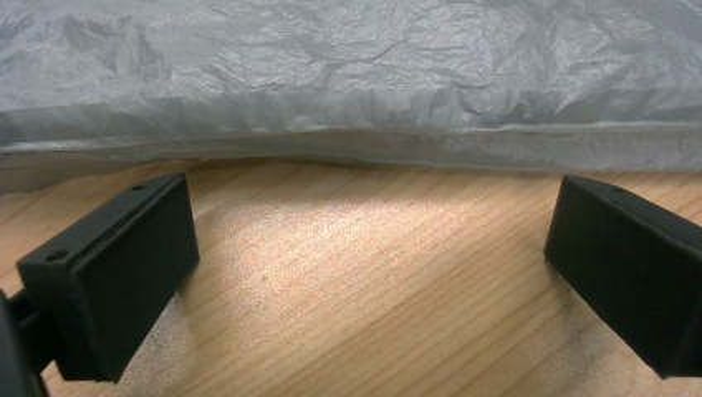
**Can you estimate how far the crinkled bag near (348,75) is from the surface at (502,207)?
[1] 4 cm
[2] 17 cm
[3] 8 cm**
[3]

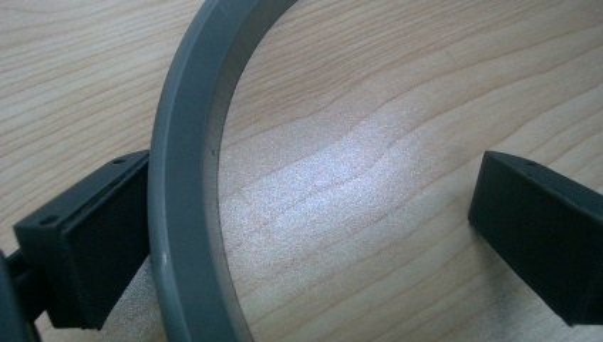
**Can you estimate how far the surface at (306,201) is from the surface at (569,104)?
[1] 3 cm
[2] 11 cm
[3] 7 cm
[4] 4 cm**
[2]

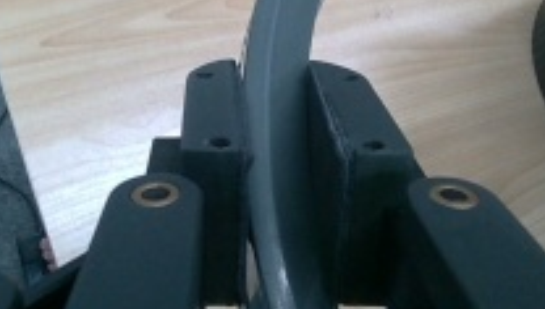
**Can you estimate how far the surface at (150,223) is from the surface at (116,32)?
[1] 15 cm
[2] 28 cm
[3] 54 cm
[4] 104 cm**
[2]

